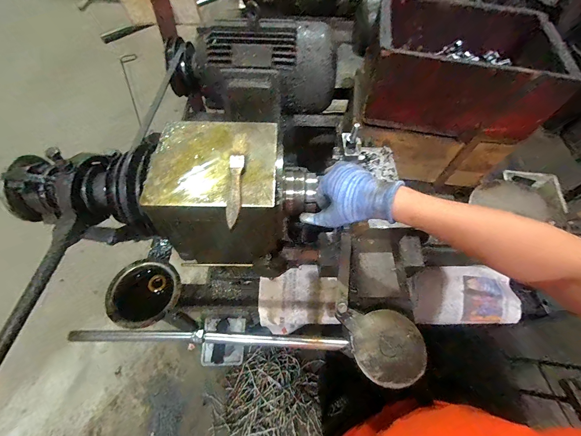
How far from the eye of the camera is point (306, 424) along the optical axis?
1.048 metres

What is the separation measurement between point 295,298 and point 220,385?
78.4 centimetres

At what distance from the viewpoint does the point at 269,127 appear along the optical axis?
1.405 feet

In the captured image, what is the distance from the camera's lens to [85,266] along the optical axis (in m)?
1.479

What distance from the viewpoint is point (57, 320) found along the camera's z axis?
51.79 inches

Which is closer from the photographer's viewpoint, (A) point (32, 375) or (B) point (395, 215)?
(B) point (395, 215)

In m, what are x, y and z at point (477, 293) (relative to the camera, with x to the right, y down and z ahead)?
(0.391, 0.157, 0.583)

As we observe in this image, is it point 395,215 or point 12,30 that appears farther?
point 12,30

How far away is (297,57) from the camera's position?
0.589 m

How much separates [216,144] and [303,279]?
32.5 cm

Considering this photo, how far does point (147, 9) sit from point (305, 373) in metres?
1.308

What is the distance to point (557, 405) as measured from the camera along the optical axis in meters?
0.613

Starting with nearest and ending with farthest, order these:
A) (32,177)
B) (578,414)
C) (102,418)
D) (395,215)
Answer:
(395,215) → (32,177) → (578,414) → (102,418)

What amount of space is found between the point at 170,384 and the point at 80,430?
0.342 meters

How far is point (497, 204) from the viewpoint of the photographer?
57.1 centimetres

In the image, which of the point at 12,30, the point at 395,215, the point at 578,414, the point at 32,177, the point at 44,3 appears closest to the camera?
the point at 395,215

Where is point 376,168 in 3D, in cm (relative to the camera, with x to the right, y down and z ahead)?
(16.1, -9.3, 52.0)

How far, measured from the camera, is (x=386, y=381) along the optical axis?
373 mm

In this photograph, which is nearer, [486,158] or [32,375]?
[486,158]

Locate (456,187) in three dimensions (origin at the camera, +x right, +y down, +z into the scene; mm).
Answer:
(448, -82, 753)

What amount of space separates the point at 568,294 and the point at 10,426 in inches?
66.00

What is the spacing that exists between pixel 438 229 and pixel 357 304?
0.176 m

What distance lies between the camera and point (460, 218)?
329mm
